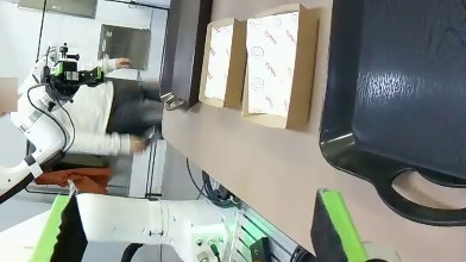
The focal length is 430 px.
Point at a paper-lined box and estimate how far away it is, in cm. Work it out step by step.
Position in the image: (221, 89)
Endpoints: (219, 107), (229, 18)
Span in the image = sqrt((229 - 219)^2 + (107 - 18)^2) = 90 px
Actual span: about 14.8 cm
Distance = focal length * actual span / span in the image = 430 * 14.8 / 90 = 70.7 cm
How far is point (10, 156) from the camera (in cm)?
397.6
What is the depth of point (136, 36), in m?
4.204
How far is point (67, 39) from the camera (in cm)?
407.3
